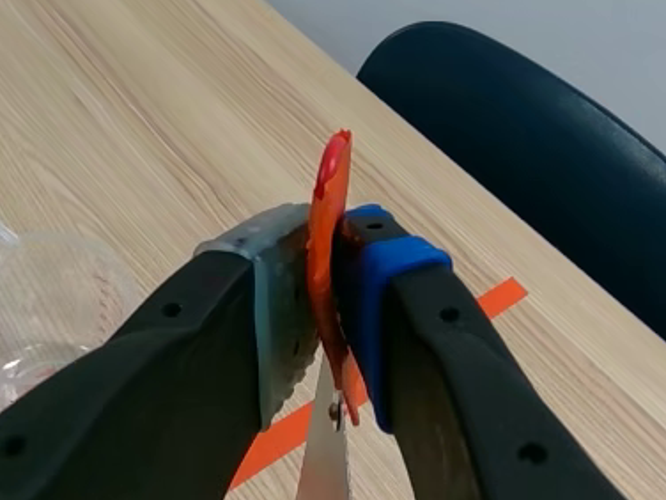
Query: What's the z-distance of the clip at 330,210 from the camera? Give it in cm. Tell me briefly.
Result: 11.6 cm, roughly.
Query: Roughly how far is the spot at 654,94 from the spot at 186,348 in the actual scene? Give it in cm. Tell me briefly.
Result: Straight line: 115.1 cm.
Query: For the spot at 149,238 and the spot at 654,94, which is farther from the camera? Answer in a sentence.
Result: The spot at 654,94 is further.
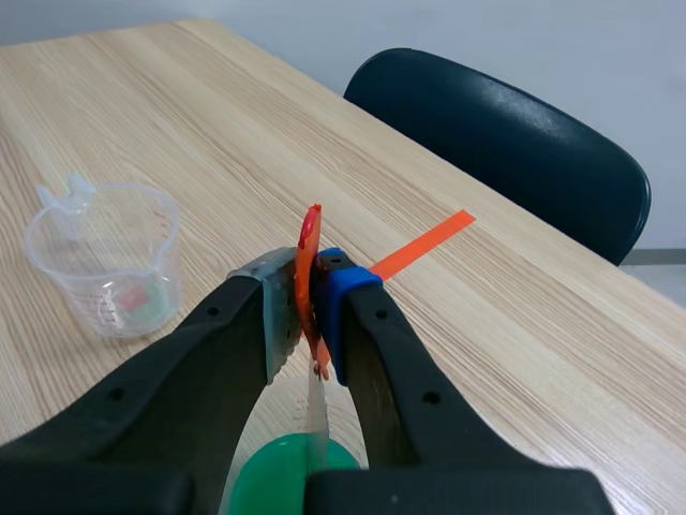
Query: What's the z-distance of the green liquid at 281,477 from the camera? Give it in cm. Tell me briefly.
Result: 23.3 cm, roughly.
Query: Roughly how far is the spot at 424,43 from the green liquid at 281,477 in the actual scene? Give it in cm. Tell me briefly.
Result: Straight line: 85.2 cm.
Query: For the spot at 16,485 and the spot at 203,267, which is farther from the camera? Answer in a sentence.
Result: The spot at 203,267 is further.
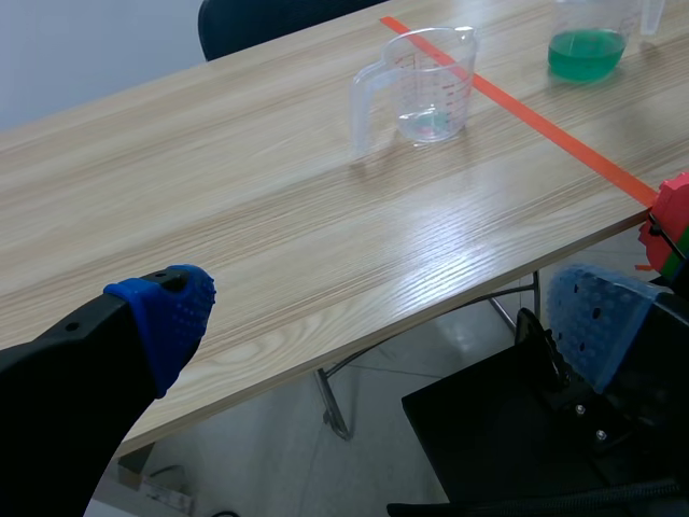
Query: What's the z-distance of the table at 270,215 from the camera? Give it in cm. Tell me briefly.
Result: 41.1 cm, roughly.
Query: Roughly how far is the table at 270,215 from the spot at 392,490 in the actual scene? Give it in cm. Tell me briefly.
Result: Straight line: 73.7 cm.
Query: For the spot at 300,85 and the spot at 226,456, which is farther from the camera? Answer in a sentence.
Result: The spot at 226,456 is further.
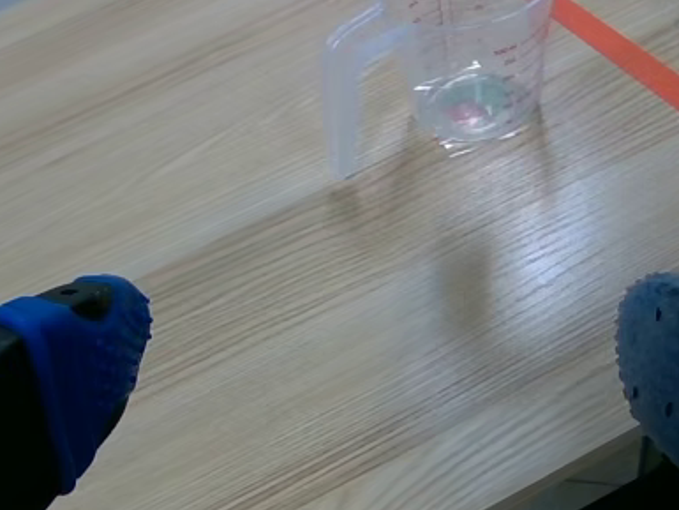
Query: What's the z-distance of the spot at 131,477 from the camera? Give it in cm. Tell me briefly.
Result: 31.0 cm, roughly.
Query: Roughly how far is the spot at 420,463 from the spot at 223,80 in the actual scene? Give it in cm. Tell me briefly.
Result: Straight line: 31.1 cm.
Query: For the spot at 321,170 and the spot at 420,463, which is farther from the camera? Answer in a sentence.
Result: The spot at 321,170 is further.
